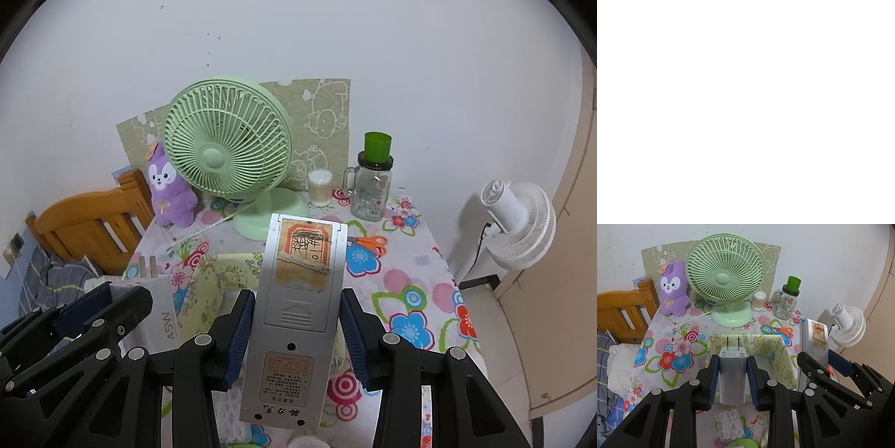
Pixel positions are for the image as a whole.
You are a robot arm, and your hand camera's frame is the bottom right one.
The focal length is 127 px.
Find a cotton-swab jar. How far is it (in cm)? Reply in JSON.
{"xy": [759, 300], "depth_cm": 52.5}
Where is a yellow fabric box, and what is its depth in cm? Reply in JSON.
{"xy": [781, 363], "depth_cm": 29.8}
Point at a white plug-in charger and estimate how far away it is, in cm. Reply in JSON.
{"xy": [732, 379], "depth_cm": 11.7}
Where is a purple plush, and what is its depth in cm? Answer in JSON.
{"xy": [673, 290], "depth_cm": 43.7}
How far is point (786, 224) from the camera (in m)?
0.352
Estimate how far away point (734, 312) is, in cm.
50.4
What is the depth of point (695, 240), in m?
0.392
